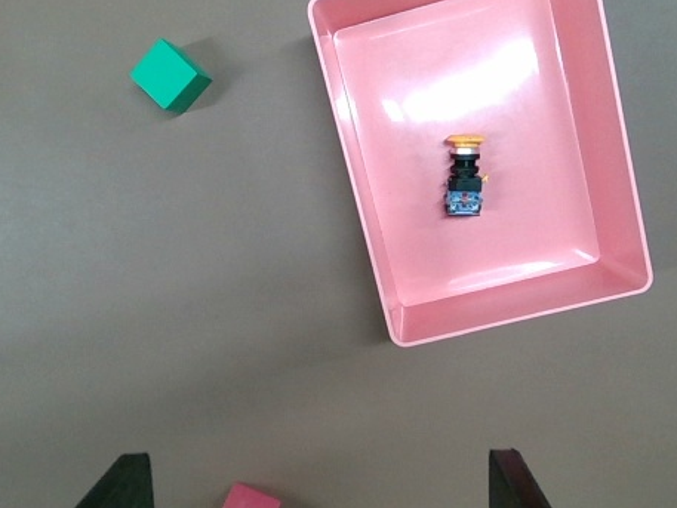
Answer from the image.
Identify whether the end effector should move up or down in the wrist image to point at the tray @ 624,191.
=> It has to go up to point at the tray @ 624,191.
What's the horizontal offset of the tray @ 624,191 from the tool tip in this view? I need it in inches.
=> Approximately 10.0 inches to the right.
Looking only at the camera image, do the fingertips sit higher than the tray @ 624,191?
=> No.
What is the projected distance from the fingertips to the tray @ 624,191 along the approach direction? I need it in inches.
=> 14.3 inches forward.
